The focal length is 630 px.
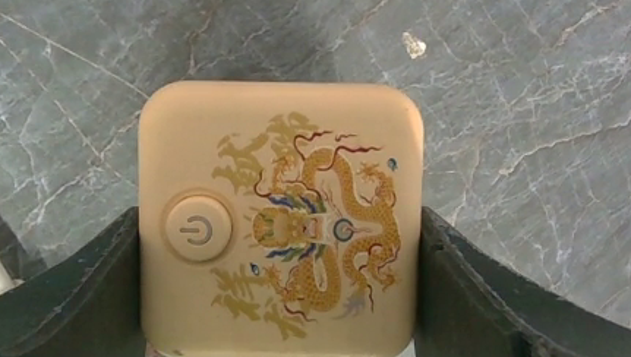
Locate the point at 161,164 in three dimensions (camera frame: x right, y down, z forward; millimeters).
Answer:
(-30, -3, 122)

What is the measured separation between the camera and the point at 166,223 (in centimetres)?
12.2

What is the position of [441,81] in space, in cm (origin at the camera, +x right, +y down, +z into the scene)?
(4.2, -3.3, 21.3)

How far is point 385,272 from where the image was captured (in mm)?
126

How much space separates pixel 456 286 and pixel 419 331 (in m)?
0.03

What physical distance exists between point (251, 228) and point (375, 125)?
0.103 feet

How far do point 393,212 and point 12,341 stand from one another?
74 mm

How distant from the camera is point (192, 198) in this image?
121 mm

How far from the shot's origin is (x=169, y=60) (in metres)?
0.19

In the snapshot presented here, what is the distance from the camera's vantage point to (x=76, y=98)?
0.18 meters

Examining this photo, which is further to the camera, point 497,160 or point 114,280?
point 497,160

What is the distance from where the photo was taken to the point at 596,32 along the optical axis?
8.86 inches

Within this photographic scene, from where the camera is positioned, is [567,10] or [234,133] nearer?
[234,133]

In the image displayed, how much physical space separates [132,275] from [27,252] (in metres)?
0.09

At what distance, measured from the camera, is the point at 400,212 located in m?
0.13

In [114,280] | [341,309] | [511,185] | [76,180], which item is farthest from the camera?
[511,185]

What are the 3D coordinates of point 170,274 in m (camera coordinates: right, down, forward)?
(-0.028, 0.018, 0.122)

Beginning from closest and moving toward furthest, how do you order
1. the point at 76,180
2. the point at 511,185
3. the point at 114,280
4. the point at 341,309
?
the point at 114,280 → the point at 341,309 → the point at 76,180 → the point at 511,185

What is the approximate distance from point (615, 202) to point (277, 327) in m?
0.17

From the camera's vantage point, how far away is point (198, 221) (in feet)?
0.40

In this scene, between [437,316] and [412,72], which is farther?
[412,72]

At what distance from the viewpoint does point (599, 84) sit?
0.23m

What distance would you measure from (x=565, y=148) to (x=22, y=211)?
7.31 inches
